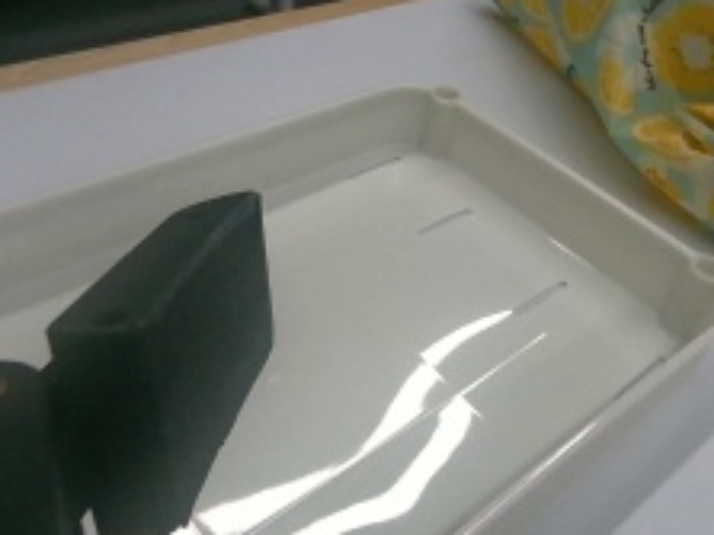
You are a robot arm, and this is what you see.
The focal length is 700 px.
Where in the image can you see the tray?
683,289
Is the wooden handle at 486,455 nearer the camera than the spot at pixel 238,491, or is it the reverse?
not in this picture
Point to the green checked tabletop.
green checked tabletop not found
